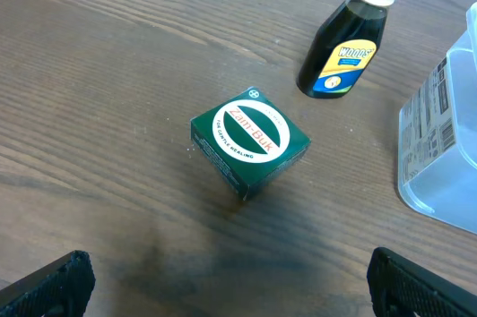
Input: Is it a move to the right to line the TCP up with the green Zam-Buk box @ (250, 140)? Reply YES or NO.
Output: YES
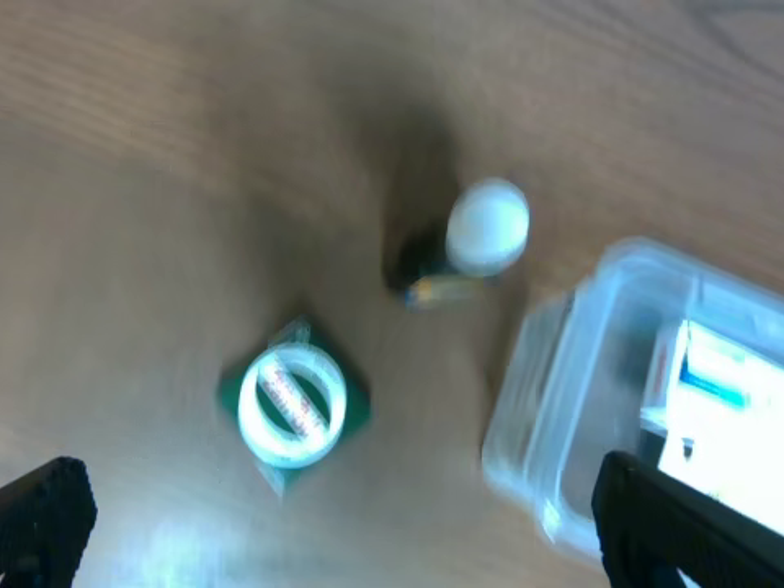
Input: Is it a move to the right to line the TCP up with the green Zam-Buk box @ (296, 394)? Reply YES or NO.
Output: NO
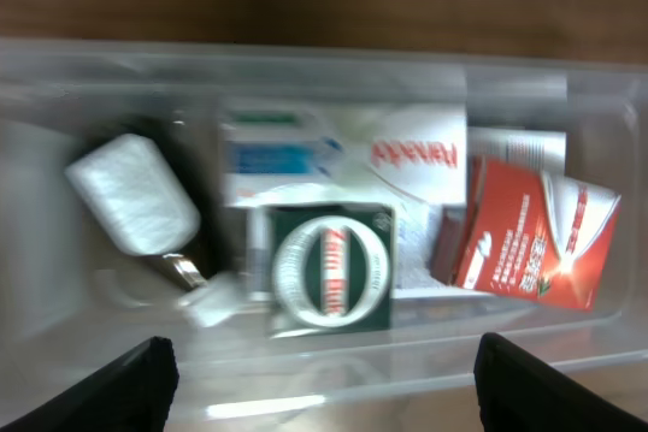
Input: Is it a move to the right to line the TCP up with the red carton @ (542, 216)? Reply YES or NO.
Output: YES
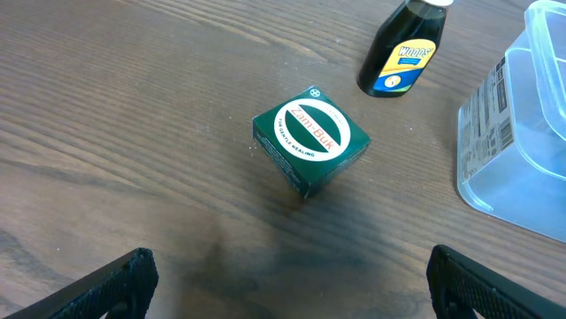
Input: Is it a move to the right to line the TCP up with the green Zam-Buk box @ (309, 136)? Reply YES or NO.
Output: YES
